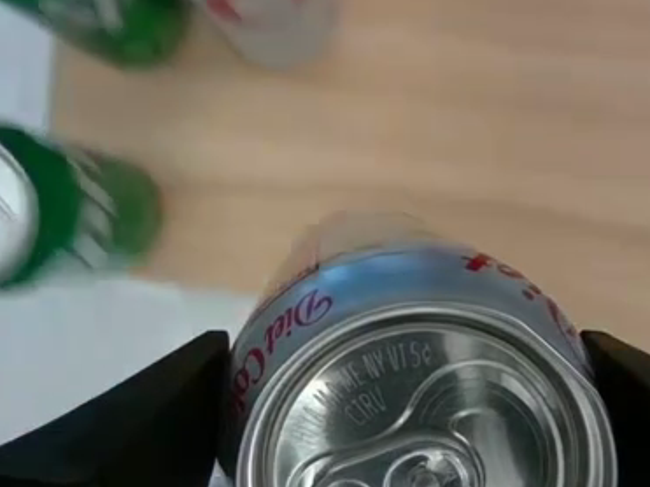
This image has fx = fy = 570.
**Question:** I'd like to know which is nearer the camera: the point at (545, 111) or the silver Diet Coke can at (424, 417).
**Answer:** the silver Diet Coke can at (424, 417)

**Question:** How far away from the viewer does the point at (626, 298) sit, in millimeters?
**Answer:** about 304 millimeters

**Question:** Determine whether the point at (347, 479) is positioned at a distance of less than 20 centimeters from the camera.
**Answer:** yep

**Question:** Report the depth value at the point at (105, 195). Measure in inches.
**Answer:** about 10 inches

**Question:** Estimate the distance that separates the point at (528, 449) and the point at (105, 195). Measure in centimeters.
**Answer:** about 22 centimeters

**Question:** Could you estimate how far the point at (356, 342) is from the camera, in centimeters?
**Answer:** about 8 centimeters

